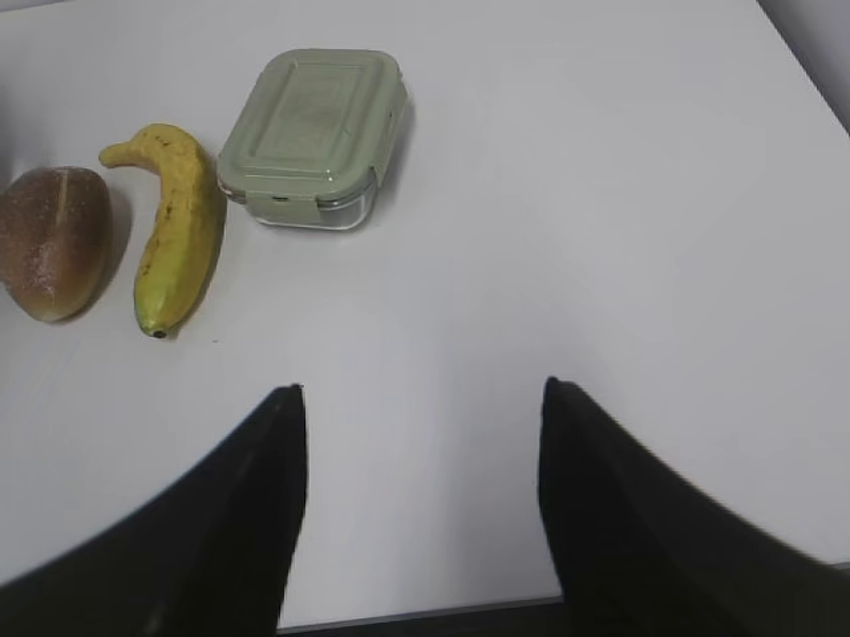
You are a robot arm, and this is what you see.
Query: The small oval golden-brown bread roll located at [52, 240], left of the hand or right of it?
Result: left
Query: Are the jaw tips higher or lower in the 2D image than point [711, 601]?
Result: higher
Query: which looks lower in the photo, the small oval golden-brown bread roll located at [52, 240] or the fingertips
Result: the fingertips
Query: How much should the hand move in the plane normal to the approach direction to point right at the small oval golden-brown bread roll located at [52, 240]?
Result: 22.1 cm to the left, 6.4 cm down
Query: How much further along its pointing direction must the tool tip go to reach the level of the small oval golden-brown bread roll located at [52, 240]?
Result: 28.7 cm
